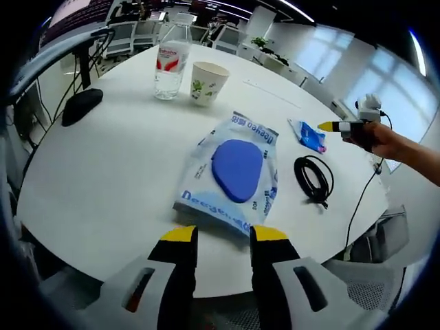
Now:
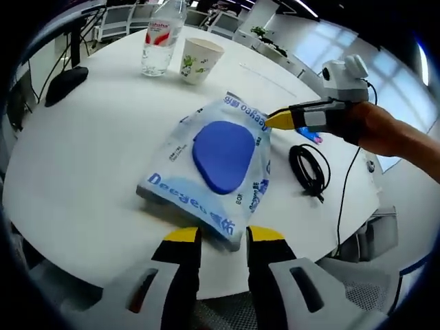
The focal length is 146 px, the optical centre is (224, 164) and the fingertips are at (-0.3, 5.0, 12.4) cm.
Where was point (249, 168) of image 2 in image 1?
[260, 178]
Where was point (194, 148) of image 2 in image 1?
[213, 166]
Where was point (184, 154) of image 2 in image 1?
[206, 172]
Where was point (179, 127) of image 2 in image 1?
[198, 149]
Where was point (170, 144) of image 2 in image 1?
[193, 164]
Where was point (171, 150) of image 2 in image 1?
[195, 170]
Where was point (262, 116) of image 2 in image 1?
[266, 131]
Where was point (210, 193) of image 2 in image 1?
[231, 202]
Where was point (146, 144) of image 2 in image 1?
[170, 165]
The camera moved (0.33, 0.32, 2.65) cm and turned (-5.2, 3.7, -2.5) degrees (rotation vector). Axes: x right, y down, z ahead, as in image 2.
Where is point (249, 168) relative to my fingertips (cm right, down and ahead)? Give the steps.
Same point in image 1: (260, 178)
Lens distortion: small
Without the rotation = (260, 178) rotated by (5.2, -3.7, 2.5) degrees = (250, 166)
Shift in y = 166 - 168 = -2 px, too small to triangulate
Depth by eye ≈ 17.8 cm
Right of the camera = (x - centre x) * depth / focal length = (249 - 224) * 17.8 / 146 = 3.0 cm
Down from the camera = (y - centre y) * depth / focal length = (168 - 164) * 17.8 / 146 = 0.5 cm
From the fingertips = (right, down, depth) - fingertips = (3.0, 0.5, 17.8) - (-0.3, 5.0, 12.4) = (3.3, -4.5, 5.4) cm
Between the fingers? no
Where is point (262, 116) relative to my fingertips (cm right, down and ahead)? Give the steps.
Same point in image 1: (266, 131)
Lens distortion: small
Without the rotation = (266, 131) rotated by (5.2, -3.7, 2.5) degrees = (259, 119)
Shift in x = 259 - 262 = -3 px, too small to triangulate
Depth by eye ≈ 23.0 cm
Right of the camera ≈ 6.4 cm
Down from the camera ≈ -8.0 cm
From the fingertips = (right, down, depth) - fingertips = (6.4, -8.0, 23.0) - (-0.3, 5.0, 12.4) = (6.7, -13.0, 10.6) cm
Between the fingers? no
